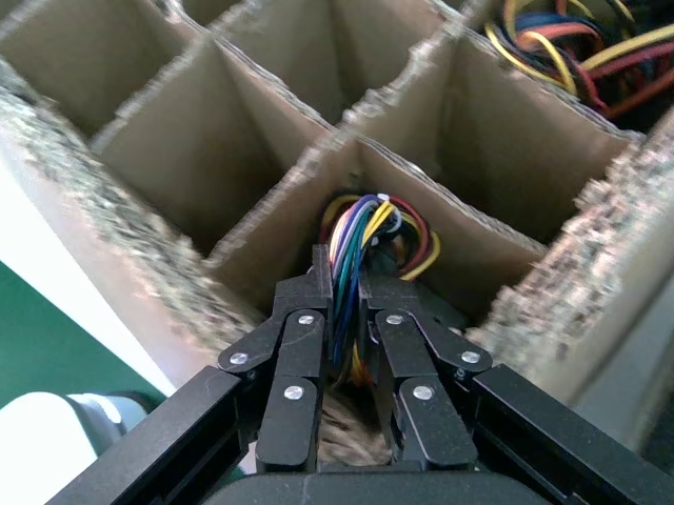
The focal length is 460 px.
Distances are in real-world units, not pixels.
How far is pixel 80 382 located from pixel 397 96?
3.815ft

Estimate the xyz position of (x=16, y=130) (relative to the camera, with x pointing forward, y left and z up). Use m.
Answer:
(0.194, 0.142, 0.054)

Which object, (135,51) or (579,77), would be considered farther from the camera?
(135,51)

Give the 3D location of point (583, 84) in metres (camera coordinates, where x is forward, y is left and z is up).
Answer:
(0.203, -0.106, 0.072)

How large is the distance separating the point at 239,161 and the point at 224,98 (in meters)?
0.044

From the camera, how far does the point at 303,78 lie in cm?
29.0

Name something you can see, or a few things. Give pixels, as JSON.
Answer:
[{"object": "coloured wires", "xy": [368, 223]}]

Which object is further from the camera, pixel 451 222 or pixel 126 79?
pixel 126 79

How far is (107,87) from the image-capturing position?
290mm

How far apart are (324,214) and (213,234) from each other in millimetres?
115

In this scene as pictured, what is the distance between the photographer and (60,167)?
18.4 cm

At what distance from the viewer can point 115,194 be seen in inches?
7.36

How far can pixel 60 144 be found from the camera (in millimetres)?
195

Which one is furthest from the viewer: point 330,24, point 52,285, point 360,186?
point 52,285

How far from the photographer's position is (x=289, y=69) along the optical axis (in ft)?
0.908

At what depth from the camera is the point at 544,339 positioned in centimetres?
14.0

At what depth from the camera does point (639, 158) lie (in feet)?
0.540

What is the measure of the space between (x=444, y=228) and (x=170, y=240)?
0.115 meters
